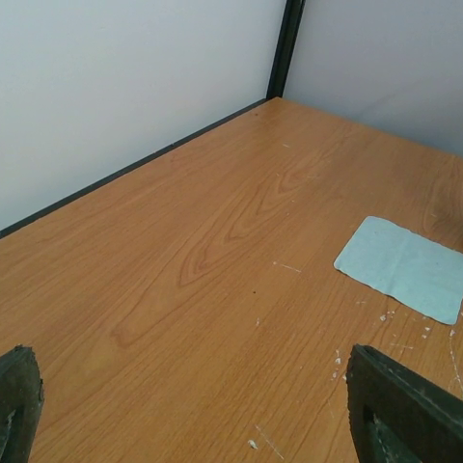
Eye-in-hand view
Side of the light blue cleaning cloth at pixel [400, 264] with respect to the end effector: left or right?
Answer:
right
